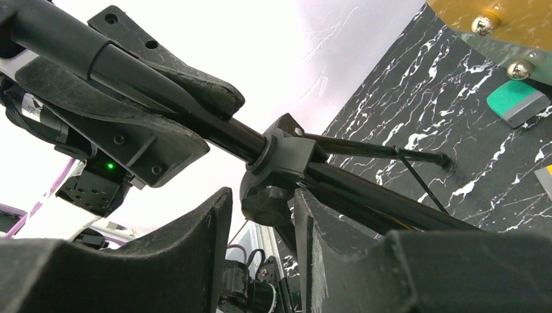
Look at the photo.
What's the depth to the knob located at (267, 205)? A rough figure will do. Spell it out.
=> Fifteen centimetres
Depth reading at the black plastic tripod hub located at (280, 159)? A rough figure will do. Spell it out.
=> Fifteen centimetres
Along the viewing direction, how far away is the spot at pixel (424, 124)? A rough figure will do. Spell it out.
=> Forty-six centimetres
